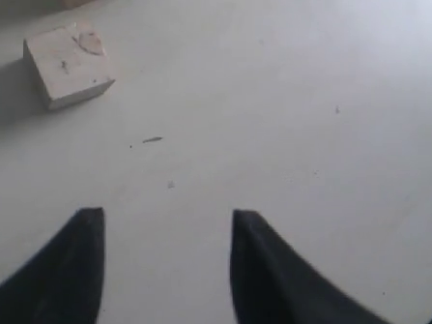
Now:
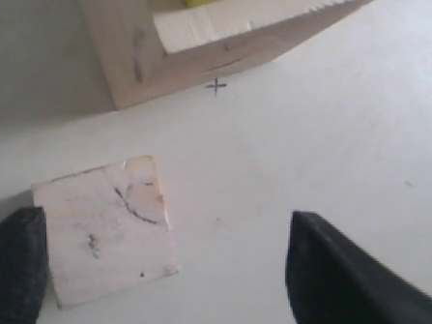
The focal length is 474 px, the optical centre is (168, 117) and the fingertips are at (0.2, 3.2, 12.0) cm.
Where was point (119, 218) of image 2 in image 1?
[77, 52]
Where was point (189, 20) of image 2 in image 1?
out of view
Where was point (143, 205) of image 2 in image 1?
[89, 45]
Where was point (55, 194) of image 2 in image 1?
[39, 41]
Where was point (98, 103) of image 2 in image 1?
[55, 7]
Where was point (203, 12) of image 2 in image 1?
out of view
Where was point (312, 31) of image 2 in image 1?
out of view
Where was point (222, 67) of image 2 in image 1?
out of view
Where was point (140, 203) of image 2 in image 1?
[88, 44]
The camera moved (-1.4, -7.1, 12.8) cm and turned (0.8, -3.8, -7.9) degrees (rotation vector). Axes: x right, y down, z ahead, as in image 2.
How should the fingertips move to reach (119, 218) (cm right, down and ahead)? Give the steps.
Match in image 1: (77, 52)
Lens distortion: small
With the camera's turn undone = (77, 52) rotated by (-0.8, 3.8, 7.9) degrees = (118, 50)
Disparity in y = 50 - 218 = -168 px
Pixels from centre = 50 - 117 = -67 px
Depth = (focal length * move down - pixels from centre * move ahead) / disparity = (474 * (-7.1) - (-67) * 12.8) / (-168) = (-3365.4 - (-857.6)) / (-168) = -2507.8 / (-168) = 14.9 cm
Right of the camera = (x - centre x) * depth / focal length = (119 - 168) * 14.9 / 474 = -1.5 cm
Down from the camera = (y - centre y) * depth / focal length = (218 - 117) * 14.9 / 474 = 3.2 cm
From the fingertips = (right, down, depth) - fingertips = (-1.5, 3.2, 14.9) - (0.2, 3.2, 12.0) = (-1.7, 0.0, 2.9) cm
Between the fingers? no
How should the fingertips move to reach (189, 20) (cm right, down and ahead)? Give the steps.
Match in image 1: out of view, so can't triangulate
Depth by eye ~ 12.4 cm
Right of the camera = (x - centre x) * depth / focal length = (189 - 168) * 12.4 / 474 = 0.5 cm
Down from the camera = (y - centre y) * depth / focal length = (20 - 117) * 12.4 / 474 = -2.5 cm
From the fingertips = (right, down, depth) - fingertips = (0.5, -2.5, 12.4) - (0.2, 3.2, 12.0) = (0.3, -5.7, 0.4) cm
Between the fingers? no
